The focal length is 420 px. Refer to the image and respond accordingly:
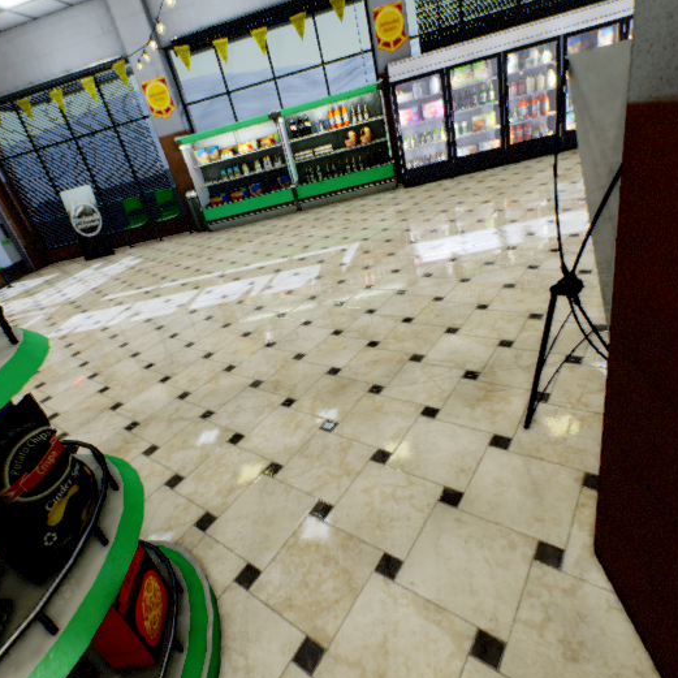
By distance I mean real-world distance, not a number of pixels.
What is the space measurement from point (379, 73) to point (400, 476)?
8.95 metres

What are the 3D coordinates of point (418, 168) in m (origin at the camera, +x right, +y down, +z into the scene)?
(1.61, -3.54, 8.62)

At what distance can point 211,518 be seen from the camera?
2.18 m

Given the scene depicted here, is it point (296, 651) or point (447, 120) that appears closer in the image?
point (296, 651)

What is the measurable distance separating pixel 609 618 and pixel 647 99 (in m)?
1.57

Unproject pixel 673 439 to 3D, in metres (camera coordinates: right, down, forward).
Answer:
(0.78, 0.23, 1.02)

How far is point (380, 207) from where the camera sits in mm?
7802

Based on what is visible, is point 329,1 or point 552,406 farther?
point 329,1

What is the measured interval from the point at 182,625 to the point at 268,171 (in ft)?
31.2

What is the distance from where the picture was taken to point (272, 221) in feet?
29.6

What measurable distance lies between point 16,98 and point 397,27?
861 cm

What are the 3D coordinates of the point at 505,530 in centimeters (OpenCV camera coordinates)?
(69, 80, 181)

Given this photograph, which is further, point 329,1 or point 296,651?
point 329,1

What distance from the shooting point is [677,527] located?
3.53ft

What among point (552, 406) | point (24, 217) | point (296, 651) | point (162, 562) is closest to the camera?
point (296, 651)

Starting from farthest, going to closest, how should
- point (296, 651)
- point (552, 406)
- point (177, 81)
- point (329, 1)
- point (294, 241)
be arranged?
point (177, 81) > point (329, 1) > point (294, 241) > point (552, 406) > point (296, 651)

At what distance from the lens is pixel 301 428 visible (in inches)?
105

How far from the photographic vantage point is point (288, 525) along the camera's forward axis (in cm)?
205

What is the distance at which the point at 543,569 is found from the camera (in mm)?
1648

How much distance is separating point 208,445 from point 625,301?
240 cm

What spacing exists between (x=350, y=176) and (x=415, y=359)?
679cm

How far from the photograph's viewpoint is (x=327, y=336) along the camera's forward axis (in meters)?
3.71

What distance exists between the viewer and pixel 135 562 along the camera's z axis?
4.86 feet
